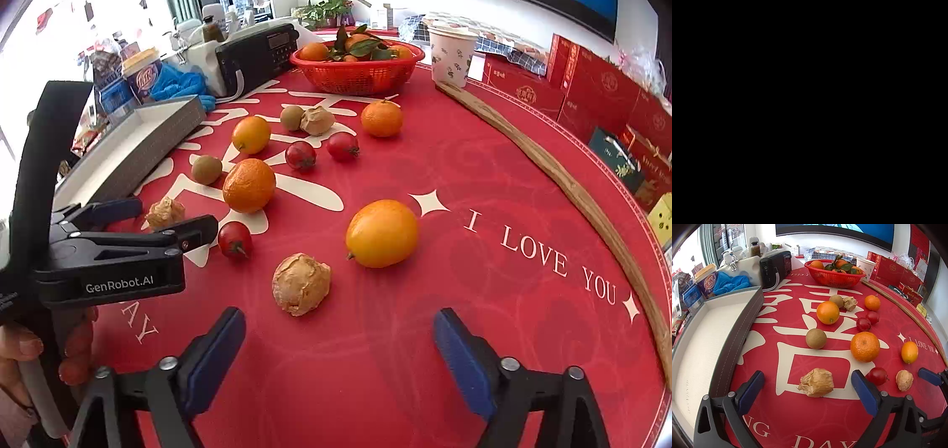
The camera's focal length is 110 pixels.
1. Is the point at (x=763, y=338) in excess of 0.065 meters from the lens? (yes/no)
yes
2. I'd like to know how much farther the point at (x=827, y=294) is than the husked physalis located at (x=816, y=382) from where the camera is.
0.133 meters
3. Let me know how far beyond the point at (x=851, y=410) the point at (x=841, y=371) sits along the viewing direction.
0.028 meters
